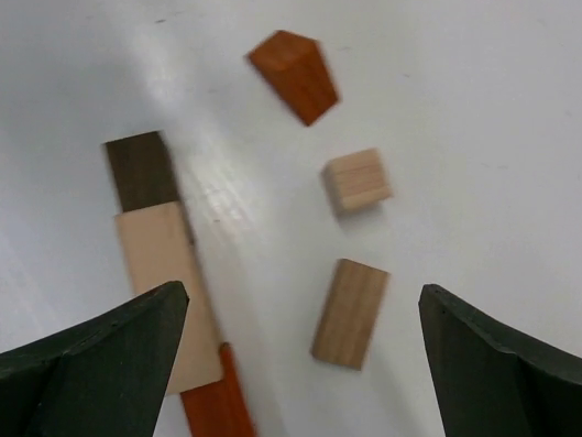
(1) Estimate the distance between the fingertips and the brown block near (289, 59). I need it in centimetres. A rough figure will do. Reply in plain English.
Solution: 15 cm.
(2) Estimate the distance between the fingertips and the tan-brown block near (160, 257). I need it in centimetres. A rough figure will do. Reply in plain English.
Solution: 9 cm.
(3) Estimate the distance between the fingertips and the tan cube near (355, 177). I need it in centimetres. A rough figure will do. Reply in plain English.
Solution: 11 cm.
